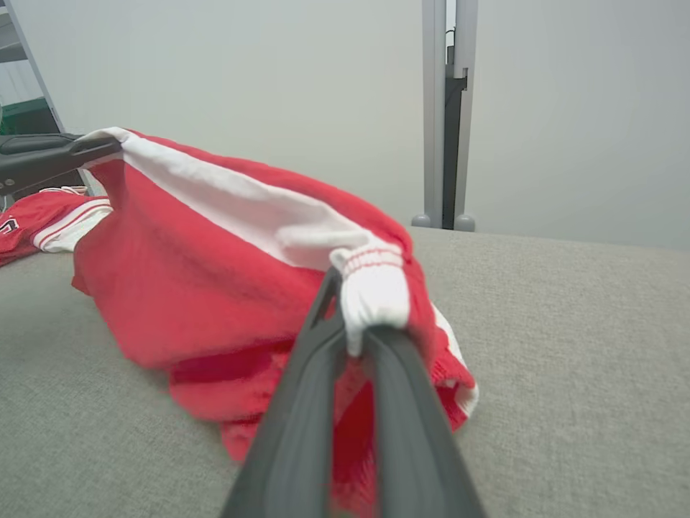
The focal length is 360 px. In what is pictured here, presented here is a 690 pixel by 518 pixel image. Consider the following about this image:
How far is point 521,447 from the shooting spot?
0.167 m

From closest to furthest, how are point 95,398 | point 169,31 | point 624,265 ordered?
1. point 95,398
2. point 624,265
3. point 169,31

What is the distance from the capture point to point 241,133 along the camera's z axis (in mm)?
756

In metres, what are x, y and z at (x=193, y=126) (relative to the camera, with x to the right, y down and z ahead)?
(-0.339, -0.297, 0.795)

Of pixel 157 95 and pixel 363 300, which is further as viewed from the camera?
pixel 157 95

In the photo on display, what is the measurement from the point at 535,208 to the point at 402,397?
644 mm

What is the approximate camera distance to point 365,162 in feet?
2.233

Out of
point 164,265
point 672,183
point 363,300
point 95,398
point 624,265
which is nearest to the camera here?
point 363,300

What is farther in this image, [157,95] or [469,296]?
[157,95]

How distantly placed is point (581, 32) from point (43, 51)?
115.8 centimetres

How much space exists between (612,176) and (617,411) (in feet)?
1.642

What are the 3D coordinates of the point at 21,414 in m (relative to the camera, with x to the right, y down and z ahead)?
(-0.207, 0.099, 0.224)

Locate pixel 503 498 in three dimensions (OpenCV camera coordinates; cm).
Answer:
(7.0, 10.5, 14.9)

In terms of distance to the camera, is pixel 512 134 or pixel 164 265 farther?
pixel 512 134

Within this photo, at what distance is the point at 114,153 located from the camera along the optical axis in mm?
238

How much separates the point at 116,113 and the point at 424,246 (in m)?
0.890

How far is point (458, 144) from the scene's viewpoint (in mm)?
615

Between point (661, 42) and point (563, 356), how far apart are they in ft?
1.652

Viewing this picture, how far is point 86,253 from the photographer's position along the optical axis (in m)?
0.278

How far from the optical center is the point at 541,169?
570 mm

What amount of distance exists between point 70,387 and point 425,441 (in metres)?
0.272

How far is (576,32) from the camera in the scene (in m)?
0.463

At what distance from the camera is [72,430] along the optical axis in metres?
0.208
